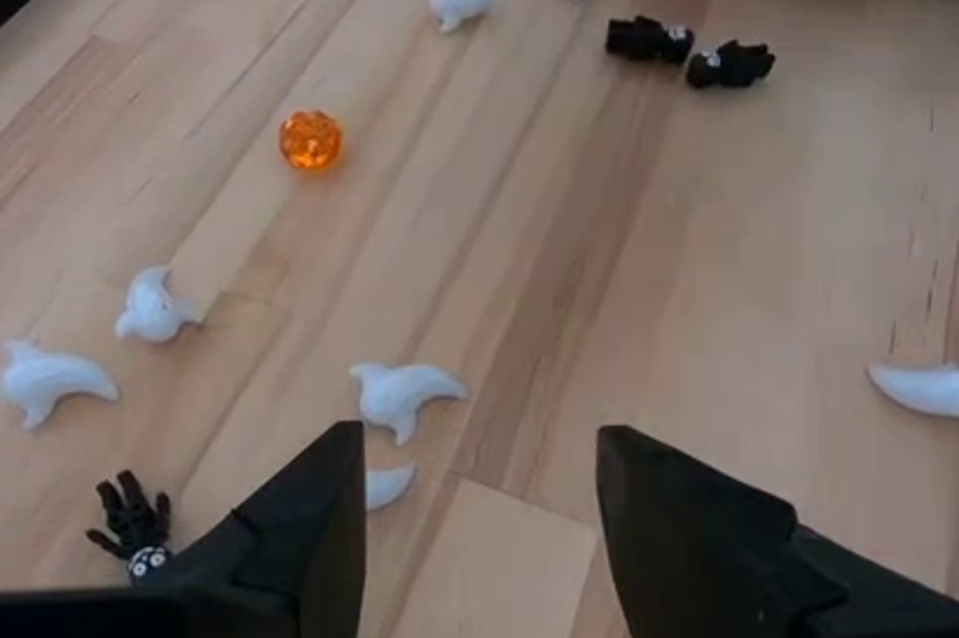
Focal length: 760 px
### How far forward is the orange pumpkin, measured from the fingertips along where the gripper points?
Approx. 186 millimeters

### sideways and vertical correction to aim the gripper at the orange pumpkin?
Left: 60 millimeters, then up: 29 millimeters

